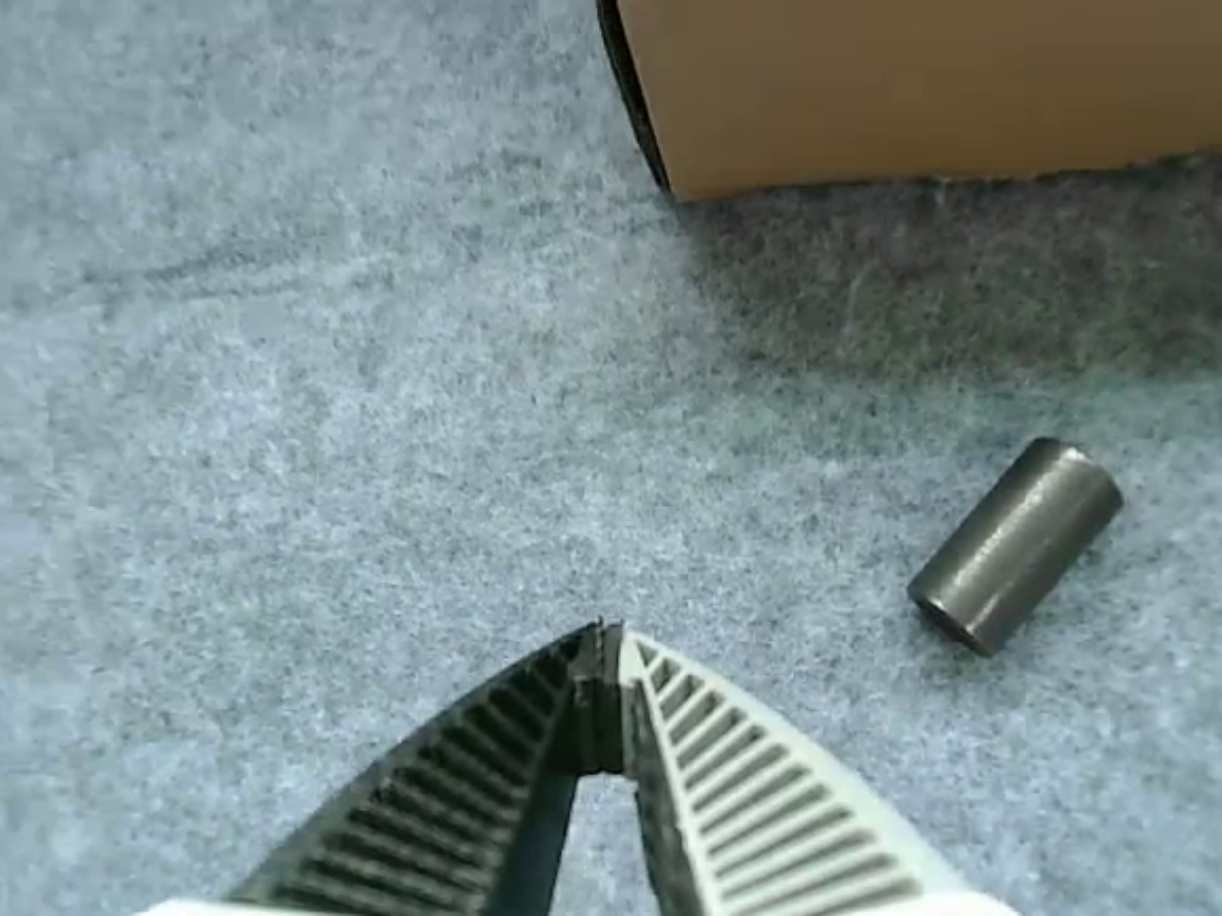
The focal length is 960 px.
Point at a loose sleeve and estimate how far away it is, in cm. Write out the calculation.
Pixel: (1018, 543)
Endpoints: (943, 629), (1091, 458)
Apparent span = sqrt((1091 - 943)**2 + (629 - 458)**2) = 226 px
True span ~ 3.5 cm
Distance = focal length * true span / apparent span = 960 * 3.5 / 226 = 14.9 cm
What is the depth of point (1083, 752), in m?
0.159
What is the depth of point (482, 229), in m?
0.172
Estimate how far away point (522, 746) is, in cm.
10.4
